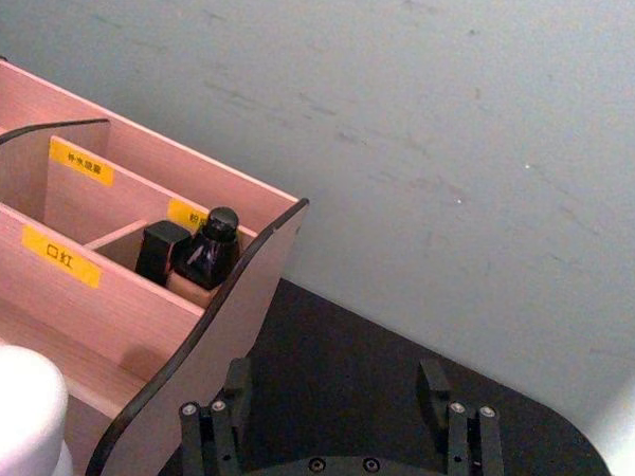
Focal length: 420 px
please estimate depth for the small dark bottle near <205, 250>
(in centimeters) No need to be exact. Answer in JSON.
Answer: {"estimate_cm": 22}
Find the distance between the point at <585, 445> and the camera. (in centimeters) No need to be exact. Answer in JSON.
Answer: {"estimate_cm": 39}
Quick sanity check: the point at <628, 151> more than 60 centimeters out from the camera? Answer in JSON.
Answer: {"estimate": false}
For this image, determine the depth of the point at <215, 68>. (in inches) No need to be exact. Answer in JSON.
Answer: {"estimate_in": 16}
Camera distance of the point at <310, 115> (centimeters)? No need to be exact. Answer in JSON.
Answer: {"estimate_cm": 40}
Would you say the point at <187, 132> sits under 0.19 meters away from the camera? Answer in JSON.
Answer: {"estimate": false}
